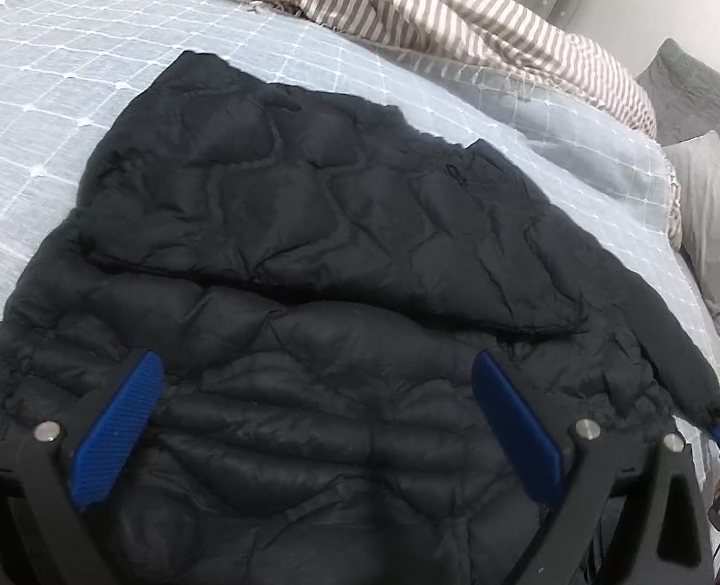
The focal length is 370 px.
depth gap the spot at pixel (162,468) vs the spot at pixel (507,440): 33 mm
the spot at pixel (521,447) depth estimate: 83 mm
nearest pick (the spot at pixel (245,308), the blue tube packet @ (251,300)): Not visible
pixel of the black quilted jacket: (330,243)
